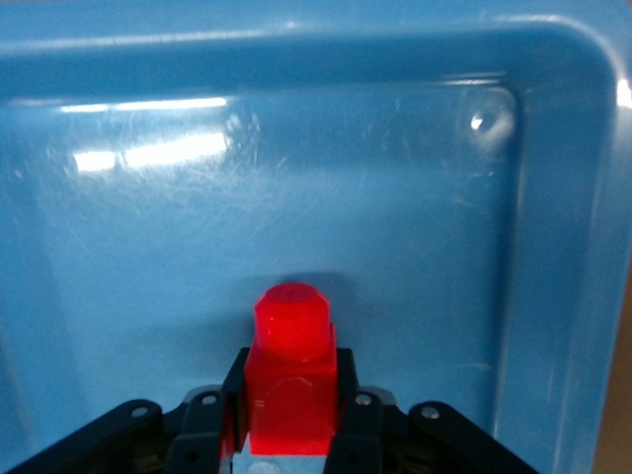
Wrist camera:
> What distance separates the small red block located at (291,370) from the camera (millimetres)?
128 mm.
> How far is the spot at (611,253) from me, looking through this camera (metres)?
The camera is 0.124 m from the spot at (611,253).
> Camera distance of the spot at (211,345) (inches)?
Somewhere near 6.5 in.
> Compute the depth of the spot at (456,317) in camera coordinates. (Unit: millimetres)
That's 161 mm.
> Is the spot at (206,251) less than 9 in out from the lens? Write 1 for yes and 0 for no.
1
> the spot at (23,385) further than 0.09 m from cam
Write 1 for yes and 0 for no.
1
